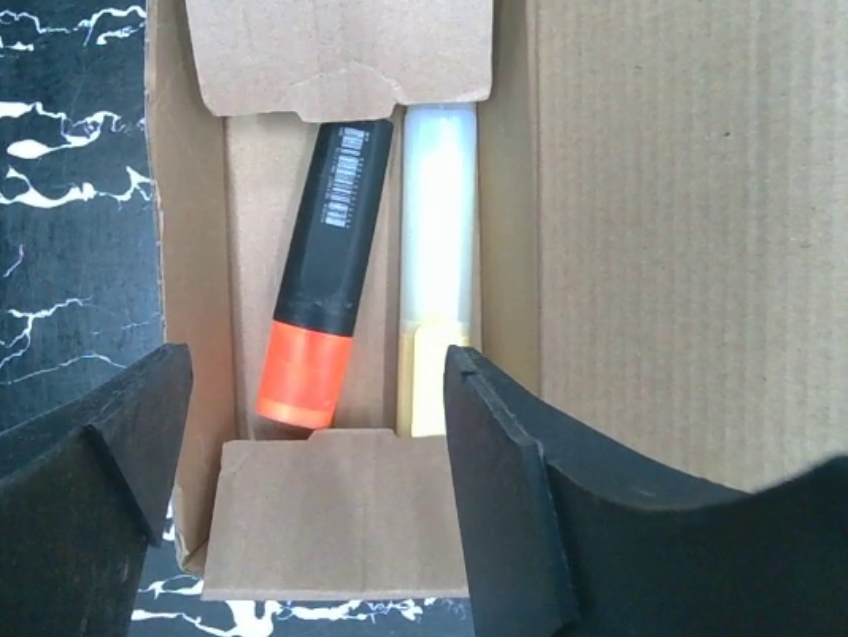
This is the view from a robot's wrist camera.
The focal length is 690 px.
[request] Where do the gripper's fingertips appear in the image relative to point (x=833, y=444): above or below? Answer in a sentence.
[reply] In the image, the gripper's fingertips are above point (x=833, y=444).
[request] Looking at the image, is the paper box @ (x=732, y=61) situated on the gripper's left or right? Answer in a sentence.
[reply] With the gripper as reference, the paper box @ (x=732, y=61) sits to the right.
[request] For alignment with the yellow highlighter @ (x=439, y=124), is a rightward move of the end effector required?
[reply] Yes.
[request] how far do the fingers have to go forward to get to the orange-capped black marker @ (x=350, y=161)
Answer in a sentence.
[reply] Projected onto the approach axis, the distance from the fingertips to the orange-capped black marker @ (x=350, y=161) comes to 9.0 cm.
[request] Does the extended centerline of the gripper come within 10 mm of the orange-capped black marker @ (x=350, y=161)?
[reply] No.
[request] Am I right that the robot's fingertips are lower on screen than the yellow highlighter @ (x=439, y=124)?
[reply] Yes.
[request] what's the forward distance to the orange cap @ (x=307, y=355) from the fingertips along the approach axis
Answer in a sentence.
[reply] In the gripper's forward direction, the gap from the tips to the orange cap @ (x=307, y=355) measures 4.3 cm.
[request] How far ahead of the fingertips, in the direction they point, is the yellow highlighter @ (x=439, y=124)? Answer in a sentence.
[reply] Depth-wise, along the approach, the yellow highlighter @ (x=439, y=124) lies in front of the fingers by 10.0 cm.
